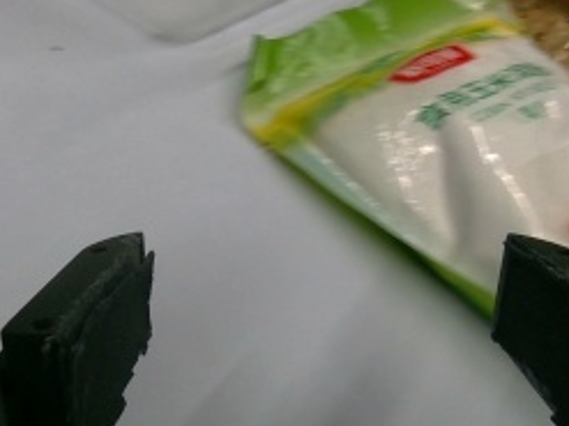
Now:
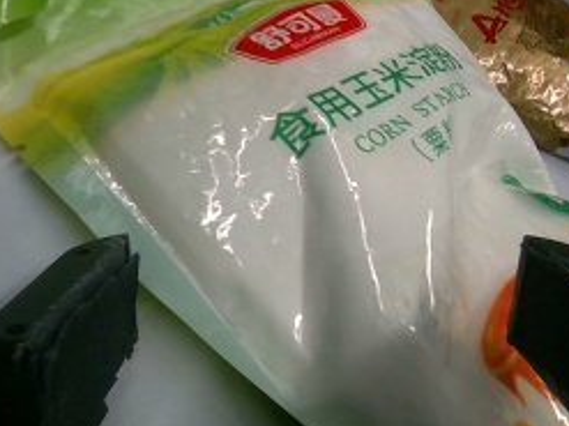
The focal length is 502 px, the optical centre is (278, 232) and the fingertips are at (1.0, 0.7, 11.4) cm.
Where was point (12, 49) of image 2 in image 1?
[257, 97]
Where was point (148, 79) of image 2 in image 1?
[338, 101]
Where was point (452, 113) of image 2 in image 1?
[541, 98]
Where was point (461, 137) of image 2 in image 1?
[550, 110]
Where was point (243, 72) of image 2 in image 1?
[395, 90]
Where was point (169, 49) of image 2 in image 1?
[349, 85]
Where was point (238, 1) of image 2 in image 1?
[388, 56]
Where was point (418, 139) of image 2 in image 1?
[517, 112]
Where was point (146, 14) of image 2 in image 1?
[330, 71]
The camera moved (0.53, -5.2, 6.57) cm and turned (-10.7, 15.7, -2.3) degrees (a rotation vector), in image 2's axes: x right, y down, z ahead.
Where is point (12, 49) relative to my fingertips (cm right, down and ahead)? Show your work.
Same point in image 1: (257, 97)
Lens distortion: small
With the camera's turn undone = (257, 97) rotated by (10.7, -15.7, 2.3) degrees = (115, -25)
Shift in x = 115 - 12 = 103 px
Pixels from centre = 115 - 278 = -163 px
Depth = (focal length * move right - pixels from centre * move ahead) / shift = (502 * 0.53 - (-163) * 6.57) / 103 = (266.06 - (-1070.91)) / 103 = 1336.97 / 103 = 13.0 cm
Right of the camera = (x - centre x) * depth / focal length = (12 - 278) * 13.0 / 502 = -6.9 cm
Down from the camera = (y - centre y) * depth / focal length = (49 - 232) * 13.0 / 502 = -4.7 cm
Offset = (right, down, depth) - fingertips = (-6.9, -4.7, 13.0) - (1.0, 0.7, 11.4) = (-7.9, -5.4, 1.6) cm
Between the fingers? no
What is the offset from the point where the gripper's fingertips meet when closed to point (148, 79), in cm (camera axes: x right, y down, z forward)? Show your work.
Same point in image 1: (338, 101)
Lens distortion: small
With the camera's turn undone = (338, 101) rotated by (10.7, -15.7, 2.3) degrees = (206, -7)
Shift in y = -7 - 79 = -86 px
Pixels from centre = -7 - 232 = -239 px
Depth = (focal length * move down - pixels from centre * move ahead) / shift = (502 * (-5.2) - (-239) * 6.57) / (-86) = (-2610.4 - (-1570.23)) / (-86) = -1040.17 / (-86) = 12.1 cm
Right of the camera = (x - centre x) * depth / focal length = (148 - 278) * 12.1 / 502 = -3.1 cm
Down from the camera = (y - centre y) * depth / focal length = (79 - 232) * 12.1 / 502 = -3.7 cm
Offset = (right, down, depth) - fingertips = (-3.1, -3.7, 12.1) - (1.0, 0.7, 11.4) = (-4.1, -4.4, 0.7) cm
Between the fingers? no
